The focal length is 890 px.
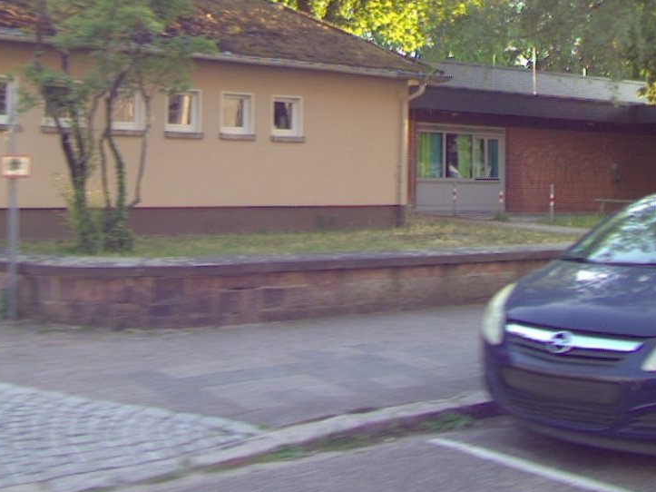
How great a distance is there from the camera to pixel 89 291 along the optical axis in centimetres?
770

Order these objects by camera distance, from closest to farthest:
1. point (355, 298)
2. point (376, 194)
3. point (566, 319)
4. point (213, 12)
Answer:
point (566, 319)
point (355, 298)
point (213, 12)
point (376, 194)

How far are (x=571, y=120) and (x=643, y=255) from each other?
2968 cm

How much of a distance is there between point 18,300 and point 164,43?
6.77m

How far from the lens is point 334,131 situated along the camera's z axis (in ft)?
61.7

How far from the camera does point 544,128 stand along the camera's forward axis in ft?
108

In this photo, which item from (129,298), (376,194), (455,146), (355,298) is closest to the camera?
(129,298)

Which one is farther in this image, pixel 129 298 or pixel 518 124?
pixel 518 124

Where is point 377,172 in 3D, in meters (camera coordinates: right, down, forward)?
(1.02, -1.56, 19.69)

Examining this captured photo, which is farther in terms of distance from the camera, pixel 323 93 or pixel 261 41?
pixel 323 93

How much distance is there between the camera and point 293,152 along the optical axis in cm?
1817

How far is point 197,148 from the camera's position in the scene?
54.6 ft

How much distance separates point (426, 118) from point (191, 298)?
22.3m

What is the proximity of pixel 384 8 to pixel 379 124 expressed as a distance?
9.10 metres

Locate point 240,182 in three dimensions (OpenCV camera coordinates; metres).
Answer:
(-1.72, -1.19, 17.35)

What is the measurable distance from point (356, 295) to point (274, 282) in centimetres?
104

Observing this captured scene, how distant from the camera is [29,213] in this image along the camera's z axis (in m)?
14.6

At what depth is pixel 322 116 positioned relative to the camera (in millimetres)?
18594

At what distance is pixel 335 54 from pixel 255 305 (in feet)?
34.8

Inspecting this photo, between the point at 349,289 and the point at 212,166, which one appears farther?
the point at 212,166

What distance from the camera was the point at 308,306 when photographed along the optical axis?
8.75 m

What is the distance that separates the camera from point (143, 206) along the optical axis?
52.6ft

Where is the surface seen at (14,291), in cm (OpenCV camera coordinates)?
(-280, 41, 772)
